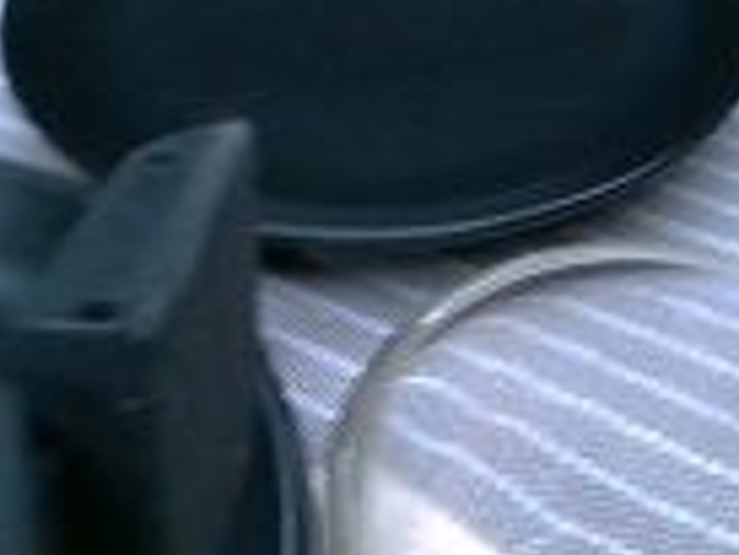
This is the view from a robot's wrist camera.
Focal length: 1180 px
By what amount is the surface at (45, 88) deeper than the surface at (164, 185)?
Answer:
approx. 20.2cm
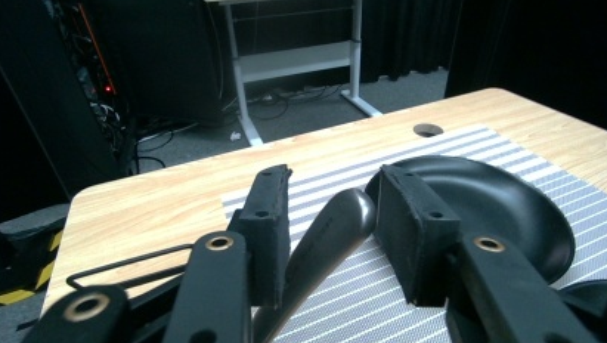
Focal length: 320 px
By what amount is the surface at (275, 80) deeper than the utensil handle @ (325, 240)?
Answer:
approx. 206.8cm
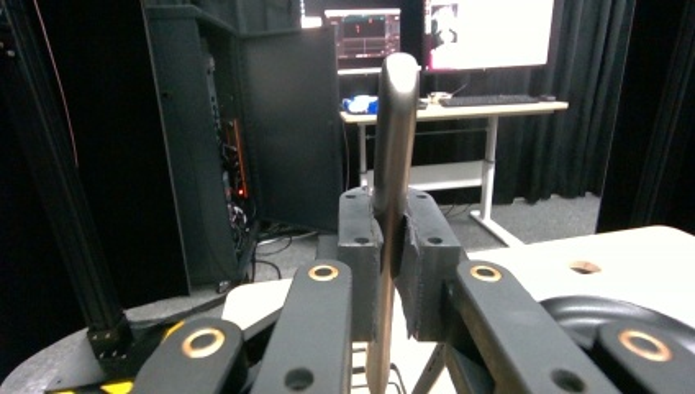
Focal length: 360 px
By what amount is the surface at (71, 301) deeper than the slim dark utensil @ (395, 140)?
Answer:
approx. 111.5cm
